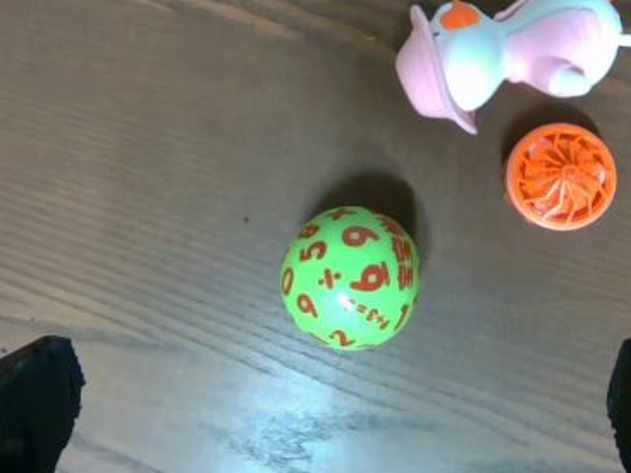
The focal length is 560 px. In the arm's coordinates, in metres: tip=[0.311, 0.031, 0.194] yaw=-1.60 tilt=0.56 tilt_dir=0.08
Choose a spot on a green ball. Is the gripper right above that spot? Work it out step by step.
Green ball: at (351, 276)
Where the gripper would land: (353, 283)
Error right in the picture ≈ 0.000 m
Error up in the picture ≈ 0.003 m
Picture right, in the arm's axes = (cos(yaw), sin(yaw)) = (cos(-1.60), sin(-1.60)) = (-0.029, -1.000)
Picture up, in the arm's axes = (-sin(yaw), cos(yaw)) = (1.000, -0.029)
Move = error right × picture right + error up × picture up = 0.000 × (-0.029, -1.000) + 0.003 × (1.000, -0.029) = (0.003, 0.000) m
Goal = tip + move = (0.311, 0.031) + (0.003, 0.000) = (0.314, 0.031) m
Distance to move = √(0.003² + 0.000²) = 0.003 m
Lined up (within 0.02 m)? 0.003 < 0.02, so yes
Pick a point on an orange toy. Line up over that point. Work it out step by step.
Orange toy: at (561, 167)
Where the gripper would land: (353, 283)
Error right in the picture ≈ 0.099 m
Error up in the picture ≈ 0.053 m
Picture right, in the arm's axes = (cos(yaw), sin(yaw)) = (cos(-1.60), sin(-1.60)) = (-0.029, -1.000)
Picture up, in the arm's axes = (-sin(yaw), cos(yaw)) = (1.000, -0.029)
Move = error right × picture right + error up × picture up = 0.099 × (-0.029, -1.000) + 0.053 × (1.000, -0.029) = (0.050, -0.101) m
Goal = tip + move = (0.311, 0.031) + (0.050, -0.101) = (0.361, -0.070) m
Distance to move = √(0.050² + (-0.101)²) = 0.113 m
Already lined up (within 0.02 m)? 0.113 ≥ 0.02, so no
